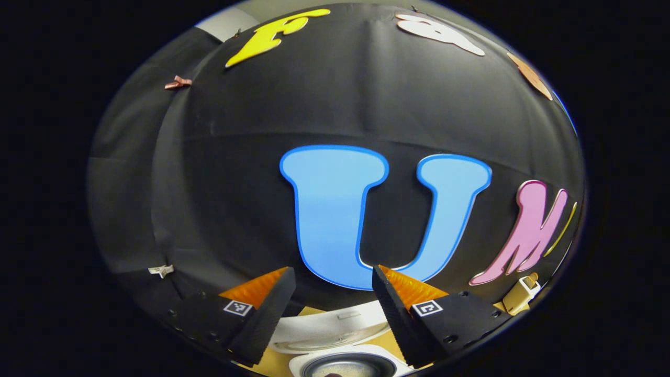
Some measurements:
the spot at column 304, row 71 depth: 0.220 m
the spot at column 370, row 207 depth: 0.251 m
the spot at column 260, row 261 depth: 0.355 m
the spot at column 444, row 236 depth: 0.232 m
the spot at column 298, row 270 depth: 0.332 m
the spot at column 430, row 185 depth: 0.219 m
